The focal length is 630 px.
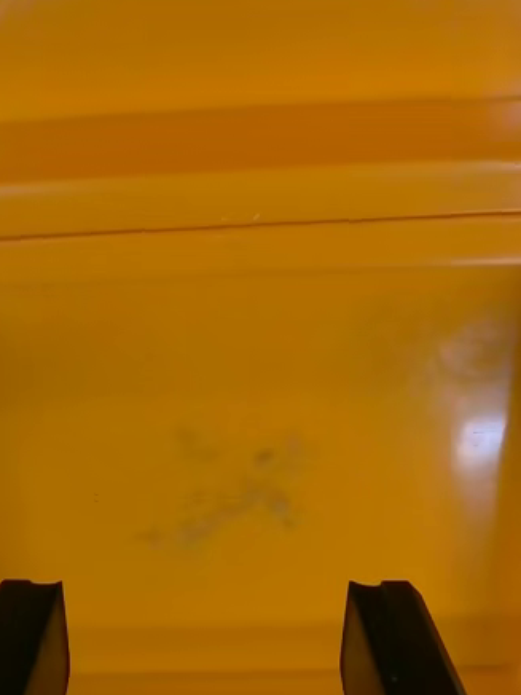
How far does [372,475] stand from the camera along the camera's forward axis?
0.977 ft

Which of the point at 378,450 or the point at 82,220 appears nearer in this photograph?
the point at 82,220

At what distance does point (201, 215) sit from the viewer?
16.6 cm

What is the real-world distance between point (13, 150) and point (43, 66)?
36mm

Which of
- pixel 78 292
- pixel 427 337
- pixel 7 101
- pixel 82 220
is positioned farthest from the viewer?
pixel 427 337

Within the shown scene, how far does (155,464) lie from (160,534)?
0.141 ft

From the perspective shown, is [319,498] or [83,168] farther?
[319,498]

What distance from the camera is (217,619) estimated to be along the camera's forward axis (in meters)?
0.341

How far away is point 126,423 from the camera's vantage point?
27.5 centimetres

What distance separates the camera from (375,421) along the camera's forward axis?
283 millimetres

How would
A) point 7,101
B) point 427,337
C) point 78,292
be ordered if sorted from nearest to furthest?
1. point 7,101
2. point 78,292
3. point 427,337

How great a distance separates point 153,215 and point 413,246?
7.1 cm

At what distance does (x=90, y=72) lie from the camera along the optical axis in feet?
0.662

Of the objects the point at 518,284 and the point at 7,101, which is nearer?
the point at 7,101

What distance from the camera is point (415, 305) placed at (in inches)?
10.06

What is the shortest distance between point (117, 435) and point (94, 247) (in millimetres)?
130

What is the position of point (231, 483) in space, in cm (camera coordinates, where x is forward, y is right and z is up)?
(29.5, -1.4, -6.2)

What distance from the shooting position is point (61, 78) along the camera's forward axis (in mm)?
202

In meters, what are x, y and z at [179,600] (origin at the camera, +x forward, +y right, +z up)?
(0.332, -0.042, -0.130)

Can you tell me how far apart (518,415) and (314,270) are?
156mm

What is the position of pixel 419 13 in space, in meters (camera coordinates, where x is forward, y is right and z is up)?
(0.201, 0.052, 0.109)

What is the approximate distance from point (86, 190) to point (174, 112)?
0.066 meters

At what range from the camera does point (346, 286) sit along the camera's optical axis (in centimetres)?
24.9
